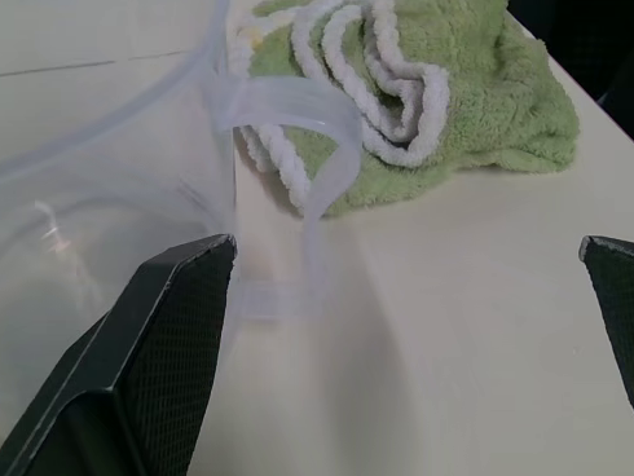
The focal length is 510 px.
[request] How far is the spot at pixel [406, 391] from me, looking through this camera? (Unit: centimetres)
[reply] That's 15.9 cm.
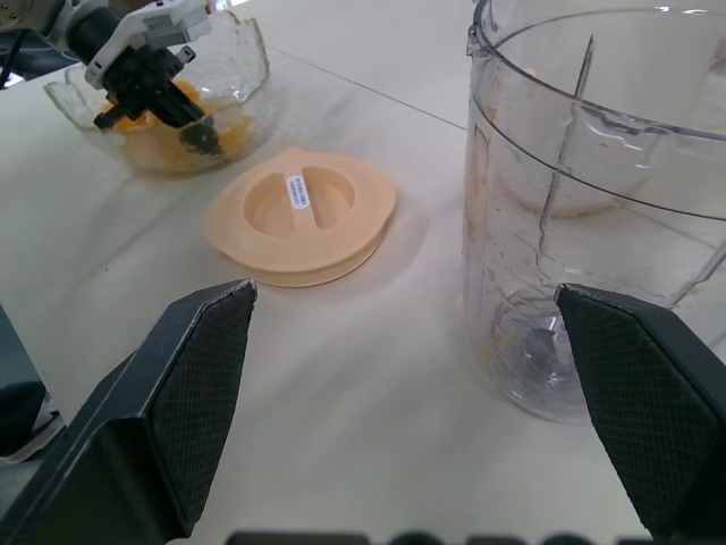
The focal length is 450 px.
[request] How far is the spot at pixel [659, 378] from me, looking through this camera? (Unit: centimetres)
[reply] That's 6.6 cm.
